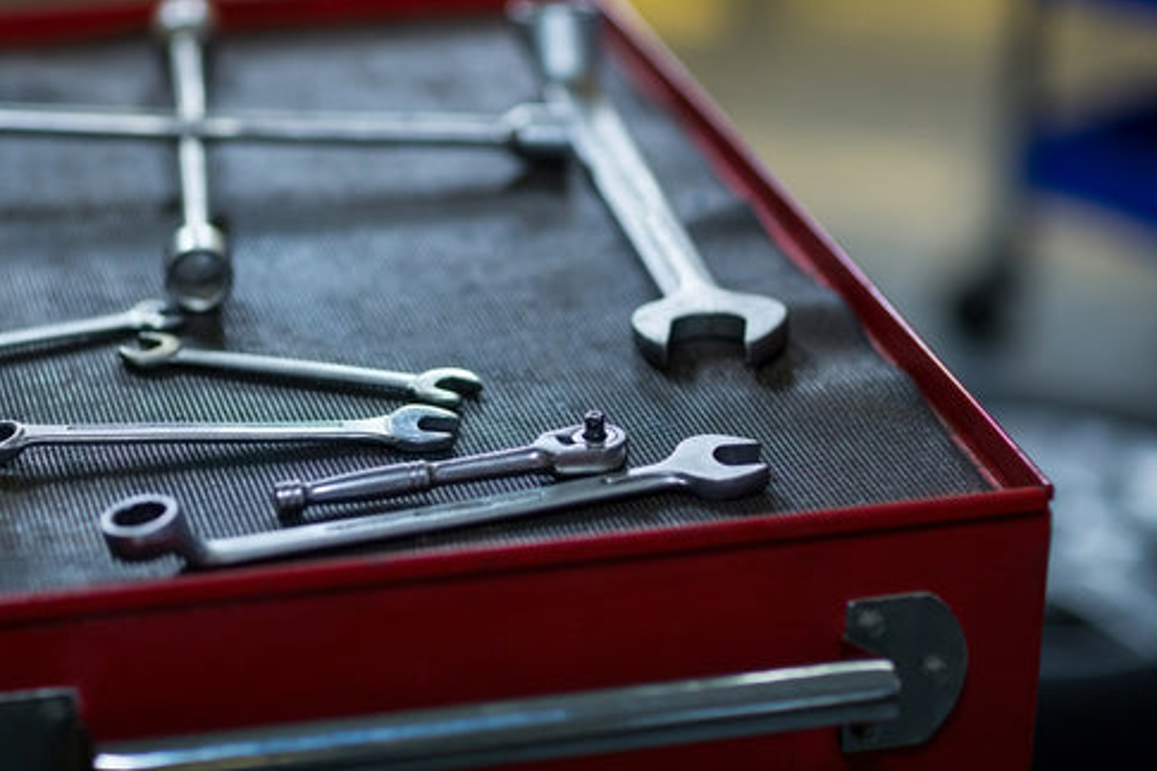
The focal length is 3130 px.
**How much length does the stacked wrench at [671, 473] have?**
approximately 0.26 m

**please estimate depth for the ratchet handle at [404, 478]**
approximately 1.25 m

**How far is the ratchet handle at [404, 478] from the stacked wrench at [671, 473]?**
approximately 0.11 m

